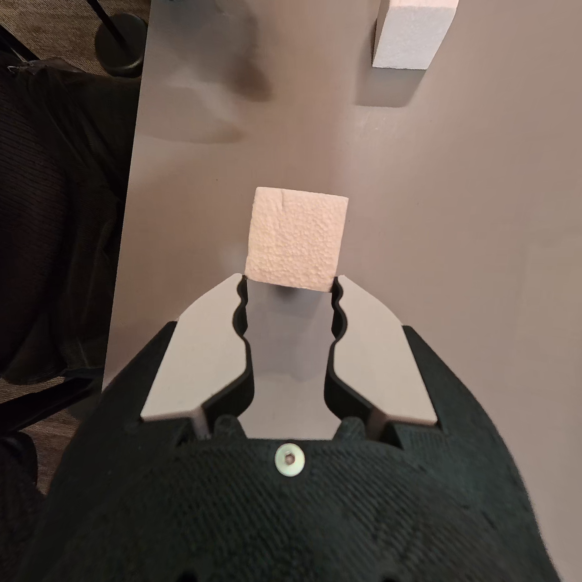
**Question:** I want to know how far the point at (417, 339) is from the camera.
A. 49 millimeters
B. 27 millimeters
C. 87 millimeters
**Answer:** C. 87 millimeters

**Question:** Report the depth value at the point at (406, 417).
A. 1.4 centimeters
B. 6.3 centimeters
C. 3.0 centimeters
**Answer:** B. 6.3 centimeters

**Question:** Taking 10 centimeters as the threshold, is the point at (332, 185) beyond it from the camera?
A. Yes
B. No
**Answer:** A. Yes

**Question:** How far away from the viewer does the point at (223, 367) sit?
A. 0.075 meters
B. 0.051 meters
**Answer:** A. 0.075 meters

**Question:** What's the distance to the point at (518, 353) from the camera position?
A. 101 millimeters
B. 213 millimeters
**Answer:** B. 213 millimeters

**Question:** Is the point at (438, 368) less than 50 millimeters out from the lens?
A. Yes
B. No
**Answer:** B. No

